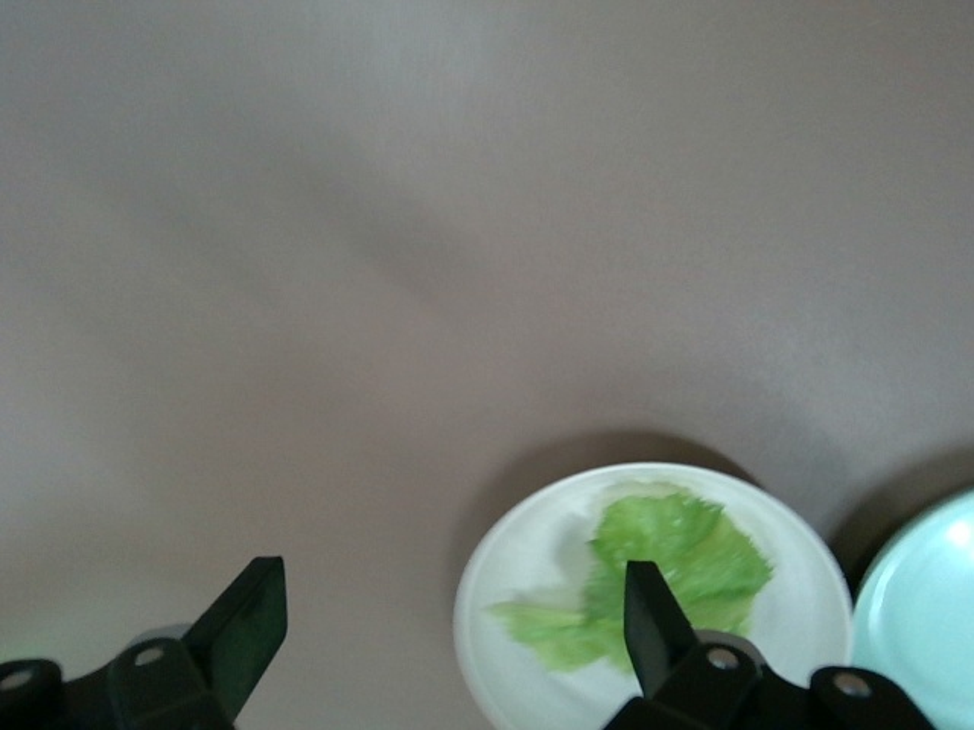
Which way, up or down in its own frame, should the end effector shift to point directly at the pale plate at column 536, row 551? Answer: down
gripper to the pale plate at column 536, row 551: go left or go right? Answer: right
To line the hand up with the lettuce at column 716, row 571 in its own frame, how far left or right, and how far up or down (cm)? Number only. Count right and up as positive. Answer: 14.2, -7.1
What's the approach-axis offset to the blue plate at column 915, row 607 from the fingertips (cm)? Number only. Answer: 17.1
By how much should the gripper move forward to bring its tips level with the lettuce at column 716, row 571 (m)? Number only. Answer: 0.177
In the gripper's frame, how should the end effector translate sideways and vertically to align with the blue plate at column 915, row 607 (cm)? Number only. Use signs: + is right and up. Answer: 25.8, -9.1
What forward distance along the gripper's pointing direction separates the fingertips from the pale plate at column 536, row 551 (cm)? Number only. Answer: 19.7
